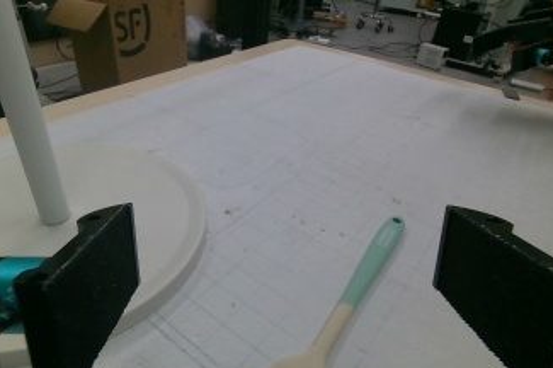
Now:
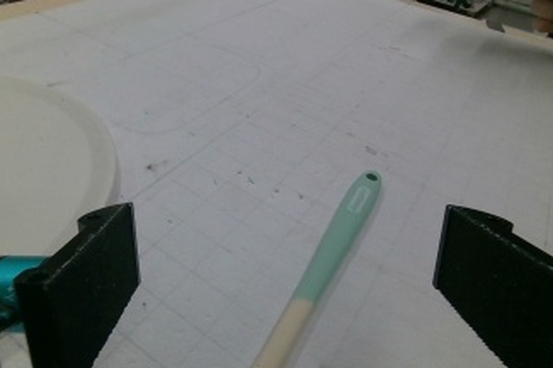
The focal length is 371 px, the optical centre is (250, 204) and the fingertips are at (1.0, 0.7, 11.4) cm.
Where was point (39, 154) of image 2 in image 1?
[152, 202]
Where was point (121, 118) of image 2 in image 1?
[203, 176]
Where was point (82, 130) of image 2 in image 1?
[179, 185]
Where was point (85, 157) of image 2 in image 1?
[184, 204]
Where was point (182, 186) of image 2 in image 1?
[252, 226]
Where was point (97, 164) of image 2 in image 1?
[193, 208]
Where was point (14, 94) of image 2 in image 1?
[128, 159]
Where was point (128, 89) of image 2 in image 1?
[205, 154]
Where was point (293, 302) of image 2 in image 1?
[338, 306]
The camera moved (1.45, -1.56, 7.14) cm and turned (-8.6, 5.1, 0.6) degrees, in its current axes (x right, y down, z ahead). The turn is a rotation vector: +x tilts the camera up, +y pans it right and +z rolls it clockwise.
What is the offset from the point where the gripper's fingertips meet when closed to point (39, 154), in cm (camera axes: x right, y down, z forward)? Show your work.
Match in image 1: (152, 202)
Lens distortion: small
Without the rotation = (152, 202) rotated by (8.6, -5.1, -0.6) degrees = (114, 146)
Parallax in x = 114 - 39 = 75 px
Pixels from centre = 114 - 250 = -136 px
Depth = (focal length * move right - pixels from centre * move ahead) / parallax = (371 * 1.45 - (-136) * 7.14) / 75 = (537.95 - (-971.04)) / 75 = 1508.99 / 75 = 20.1 cm
Right of the camera = (x - centre x) * depth / focal length = (39 - 250) * 20.1 / 371 = -11.4 cm
Down from the camera = (y - centre y) * depth / focal length = (154 - 204) * 20.1 / 371 = -2.7 cm
Offset = (right, down, depth) - fingertips = (-11.4, -2.7, 20.1) - (1.0, 0.7, 11.4) = (-12.4, -3.4, 8.7) cm
Between the fingers? no
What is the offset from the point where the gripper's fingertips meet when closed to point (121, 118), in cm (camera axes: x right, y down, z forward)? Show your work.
Match in image 1: (203, 176)
Lens distortion: small
Without the rotation = (203, 176) rotated by (8.6, -5.1, -0.6) degrees = (167, 119)
Parallax in x = 167 - 121 = 46 px
Pixels from centre = 167 - 250 = -83 px
Depth = (focal length * move right - pixels from centre * move ahead) / parallax = (371 * 1.45 - (-83) * 7.14) / 46 = (537.95 - (-592.62)) / 46 = 1130.57 / 46 = 24.6 cm
Right of the camera = (x - centre x) * depth / focal length = (121 - 250) * 24.6 / 371 = -8.6 cm
Down from the camera = (y - centre y) * depth / focal length = (118 - 204) * 24.6 / 371 = -5.7 cm
Offset = (right, down, depth) - fingertips = (-8.6, -5.7, 24.6) - (1.0, 0.7, 11.4) = (-9.6, -6.4, 13.2) cm
Between the fingers? no
